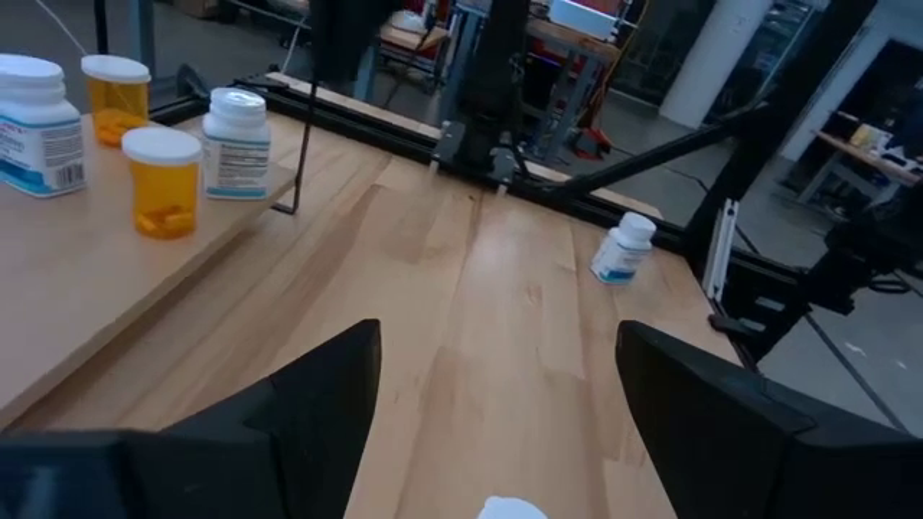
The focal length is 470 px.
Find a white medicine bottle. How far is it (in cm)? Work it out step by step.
Position in the image: (626, 247)
Edge pixels: (606, 282), (643, 217)
Size in the image = sqrt((643 - 606)^2 + (282 - 217)^2) = 75 px
True size: about 9.0 cm
Distance = focal length * true size / size in the image = 470 * 9.0 / 75 = 56.4 cm
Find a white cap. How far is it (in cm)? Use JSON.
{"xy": [162, 146], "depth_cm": 30.4}
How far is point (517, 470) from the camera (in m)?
0.320
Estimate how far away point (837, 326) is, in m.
2.802
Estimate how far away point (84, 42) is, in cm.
270.4
